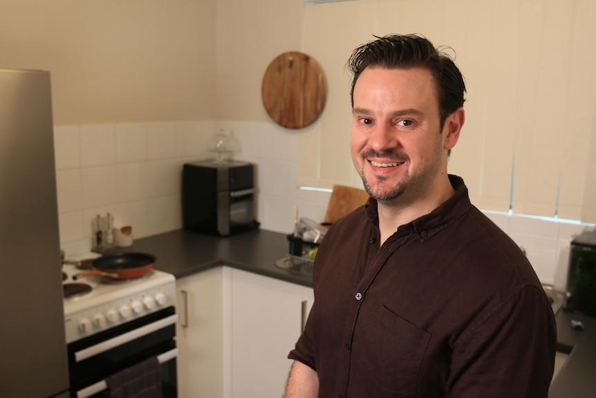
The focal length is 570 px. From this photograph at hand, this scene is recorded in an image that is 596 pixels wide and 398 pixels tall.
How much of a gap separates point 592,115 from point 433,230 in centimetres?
133

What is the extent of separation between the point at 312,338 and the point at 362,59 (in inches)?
27.5

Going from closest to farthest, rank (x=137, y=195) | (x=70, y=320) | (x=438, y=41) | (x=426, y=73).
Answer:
1. (x=426, y=73)
2. (x=70, y=320)
3. (x=438, y=41)
4. (x=137, y=195)

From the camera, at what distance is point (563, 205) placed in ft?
7.40

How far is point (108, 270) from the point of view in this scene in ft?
7.50

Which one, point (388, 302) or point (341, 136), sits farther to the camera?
point (341, 136)

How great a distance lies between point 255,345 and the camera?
8.74 ft

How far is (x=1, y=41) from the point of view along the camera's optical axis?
2.27 metres

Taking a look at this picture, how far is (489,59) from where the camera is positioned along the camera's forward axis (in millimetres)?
2348

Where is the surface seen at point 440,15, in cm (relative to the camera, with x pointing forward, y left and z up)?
(244, -61, 78)

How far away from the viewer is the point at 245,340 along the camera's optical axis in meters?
2.70

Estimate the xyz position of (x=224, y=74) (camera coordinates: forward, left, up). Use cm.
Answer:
(327, 42, 71)

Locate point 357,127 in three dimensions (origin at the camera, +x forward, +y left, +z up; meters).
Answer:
(1.23, -0.13, 0.15)

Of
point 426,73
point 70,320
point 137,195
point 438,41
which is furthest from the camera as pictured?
point 137,195

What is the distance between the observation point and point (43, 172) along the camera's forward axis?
1.67 metres

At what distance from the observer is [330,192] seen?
294cm

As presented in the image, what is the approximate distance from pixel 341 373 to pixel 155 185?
2.00m

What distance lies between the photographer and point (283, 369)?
257 cm

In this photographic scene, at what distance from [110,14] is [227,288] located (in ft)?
4.59

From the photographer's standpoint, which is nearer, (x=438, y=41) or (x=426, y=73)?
(x=426, y=73)

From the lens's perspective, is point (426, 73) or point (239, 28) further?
point (239, 28)

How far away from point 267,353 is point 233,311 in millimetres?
259

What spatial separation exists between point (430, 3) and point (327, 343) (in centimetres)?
171
